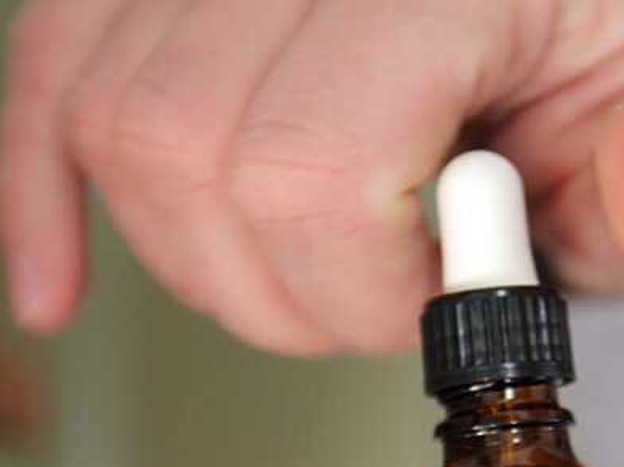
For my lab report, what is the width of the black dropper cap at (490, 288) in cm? 2
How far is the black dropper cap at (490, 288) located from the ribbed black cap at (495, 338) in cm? 1
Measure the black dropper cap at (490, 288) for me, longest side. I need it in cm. 3
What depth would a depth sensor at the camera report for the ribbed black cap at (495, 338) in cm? 25
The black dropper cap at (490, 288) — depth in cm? 25
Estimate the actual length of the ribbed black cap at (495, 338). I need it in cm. 2
